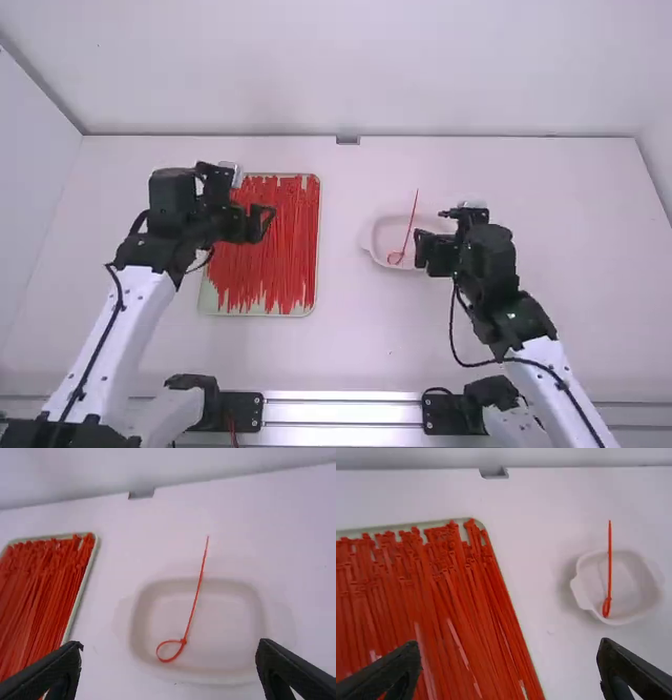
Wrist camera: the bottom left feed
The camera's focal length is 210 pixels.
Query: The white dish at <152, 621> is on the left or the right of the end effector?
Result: left
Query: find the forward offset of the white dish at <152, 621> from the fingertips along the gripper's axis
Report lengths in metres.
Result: 0.194
